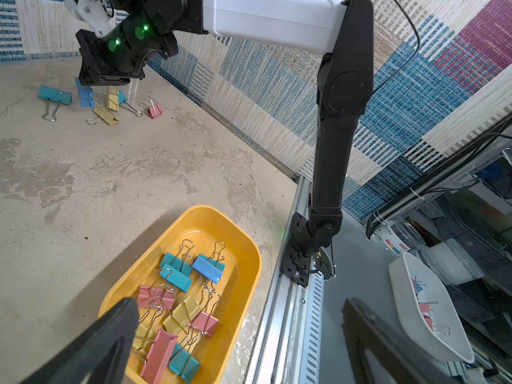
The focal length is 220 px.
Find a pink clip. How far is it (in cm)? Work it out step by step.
Pixel: (151, 295)
Edge pixels: (138, 296), (174, 299)
Span in pixels = sqrt((174 - 138)**2 + (299 - 296)**2) = 36 px
True span ~ 4.9 cm
Distance = focal length * true span / span in pixels = 220 * 4.9 / 36 = 29.9 cm
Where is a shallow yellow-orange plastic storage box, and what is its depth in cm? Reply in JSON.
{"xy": [202, 226], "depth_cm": 42.4}
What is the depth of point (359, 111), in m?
0.322
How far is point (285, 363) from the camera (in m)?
0.361
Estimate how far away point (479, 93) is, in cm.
50.5
